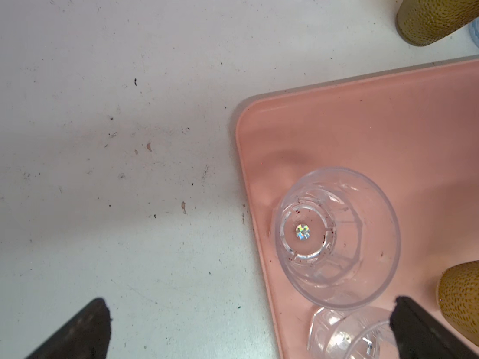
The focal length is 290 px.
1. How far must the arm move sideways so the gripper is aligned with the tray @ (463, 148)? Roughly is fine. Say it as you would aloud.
Right nine inches
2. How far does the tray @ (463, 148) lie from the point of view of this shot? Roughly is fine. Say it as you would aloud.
Twelve inches
